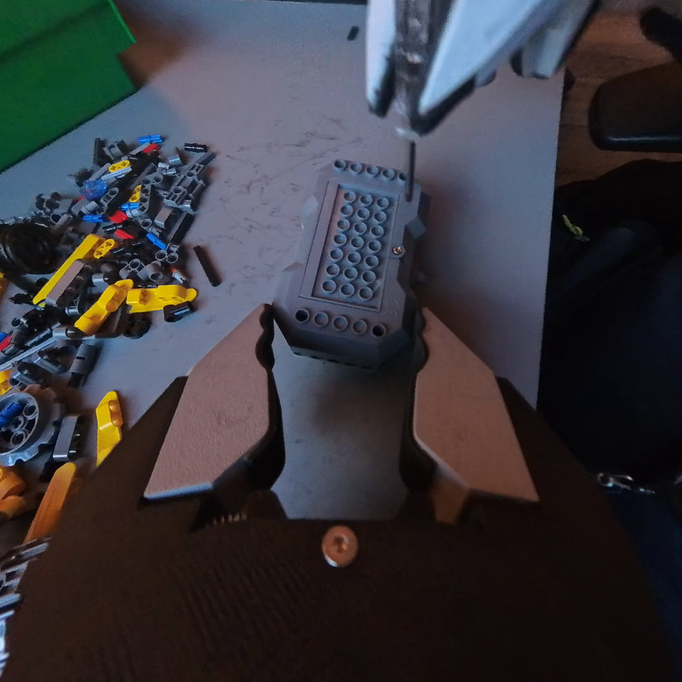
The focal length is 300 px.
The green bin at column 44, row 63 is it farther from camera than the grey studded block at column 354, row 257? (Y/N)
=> Y
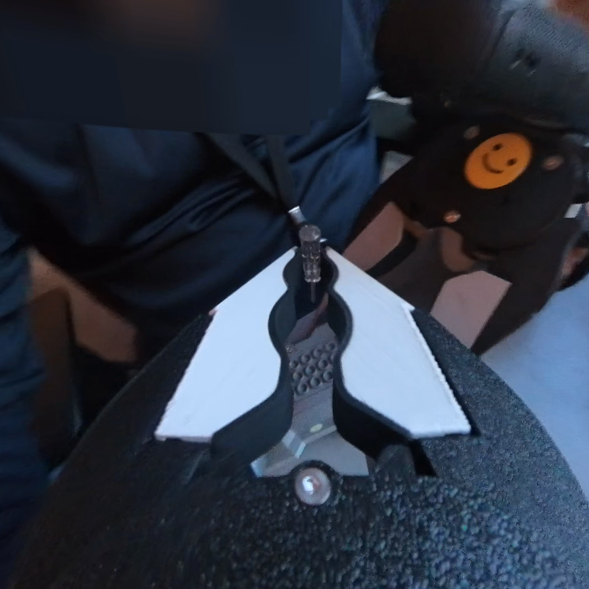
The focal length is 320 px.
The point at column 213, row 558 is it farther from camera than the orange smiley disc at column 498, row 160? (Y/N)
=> N
